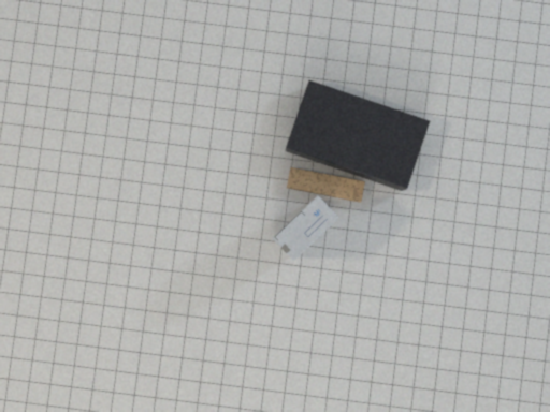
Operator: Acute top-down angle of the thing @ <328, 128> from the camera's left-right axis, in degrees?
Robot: 19°.
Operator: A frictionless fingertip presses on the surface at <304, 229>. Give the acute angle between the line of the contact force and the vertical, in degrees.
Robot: 0°.
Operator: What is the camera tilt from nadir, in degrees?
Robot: 2°.
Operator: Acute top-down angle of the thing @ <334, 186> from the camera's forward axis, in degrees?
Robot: 78°.
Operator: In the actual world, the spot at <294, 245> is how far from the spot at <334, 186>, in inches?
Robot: 4.8 inches.
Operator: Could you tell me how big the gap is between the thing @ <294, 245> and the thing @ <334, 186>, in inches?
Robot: 0.3 inches.
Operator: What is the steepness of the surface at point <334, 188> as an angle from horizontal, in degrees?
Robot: 0°.
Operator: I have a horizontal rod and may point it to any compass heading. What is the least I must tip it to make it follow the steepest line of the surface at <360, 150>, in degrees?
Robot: 0°.
